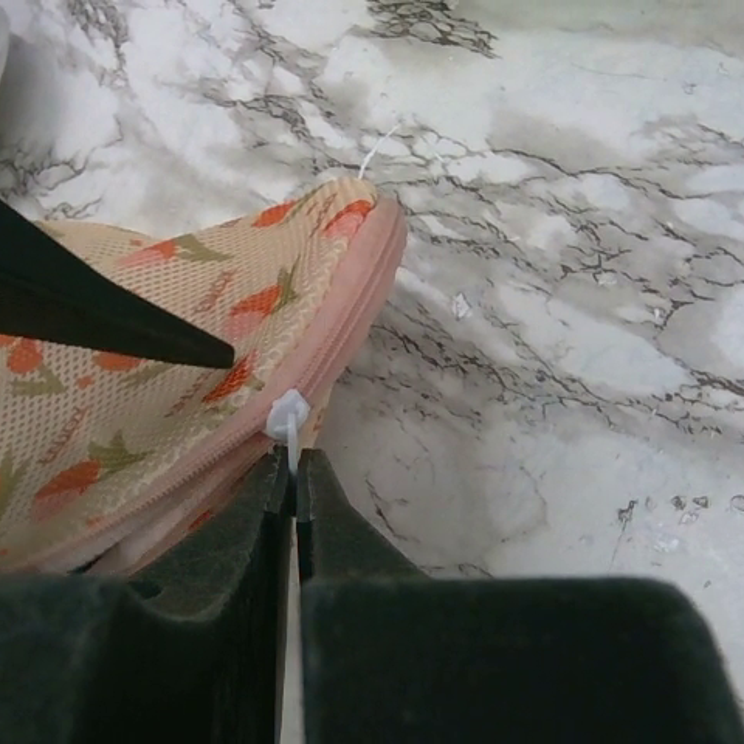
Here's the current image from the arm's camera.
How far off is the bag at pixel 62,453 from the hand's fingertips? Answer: 68 mm
